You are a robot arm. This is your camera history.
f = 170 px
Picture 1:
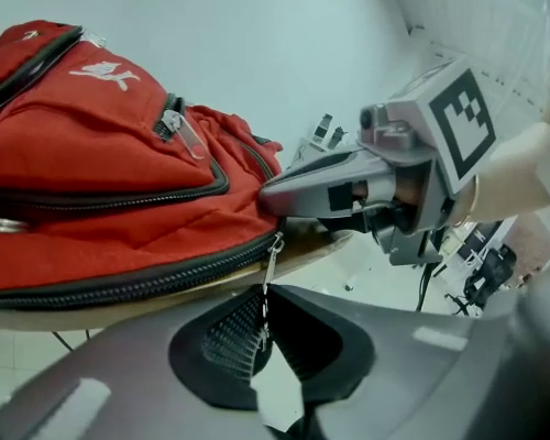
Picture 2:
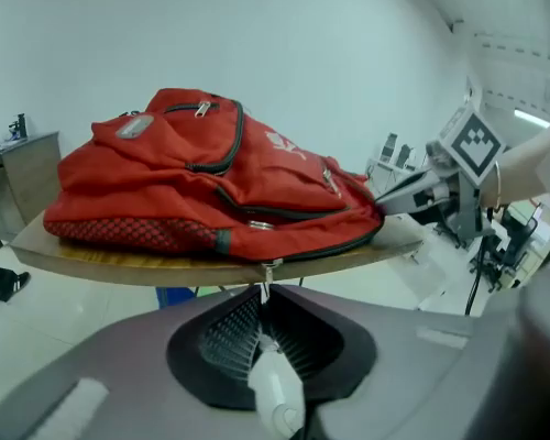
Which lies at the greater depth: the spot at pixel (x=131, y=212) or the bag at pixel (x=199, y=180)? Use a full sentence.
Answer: Of the spot at pixel (x=131, y=212) and the bag at pixel (x=199, y=180), the one sitting further away is the bag at pixel (x=199, y=180).
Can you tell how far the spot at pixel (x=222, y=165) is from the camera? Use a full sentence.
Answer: The spot at pixel (x=222, y=165) sits 15.3 centimetres from the camera.
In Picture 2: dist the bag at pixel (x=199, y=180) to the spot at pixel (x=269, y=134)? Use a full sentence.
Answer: As the crow flies, the bag at pixel (x=199, y=180) to the spot at pixel (x=269, y=134) is 15.6 centimetres.
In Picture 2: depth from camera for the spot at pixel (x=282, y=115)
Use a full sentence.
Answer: The depth at the spot at pixel (x=282, y=115) is 90.5 centimetres.
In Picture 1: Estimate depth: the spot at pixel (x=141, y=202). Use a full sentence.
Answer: The distance from the camera to the spot at pixel (x=141, y=202) comes out to 7.4 centimetres.
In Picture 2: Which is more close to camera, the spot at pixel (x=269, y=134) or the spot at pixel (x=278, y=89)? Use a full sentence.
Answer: Of the spot at pixel (x=278, y=89) and the spot at pixel (x=269, y=134), the one nearer the lens is the spot at pixel (x=269, y=134).
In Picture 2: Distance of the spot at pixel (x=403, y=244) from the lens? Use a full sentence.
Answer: The depth at the spot at pixel (x=403, y=244) is 24.6 centimetres.
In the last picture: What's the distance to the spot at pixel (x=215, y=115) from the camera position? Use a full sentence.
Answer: From where the picture was taken, the spot at pixel (x=215, y=115) is about 19.1 centimetres away.
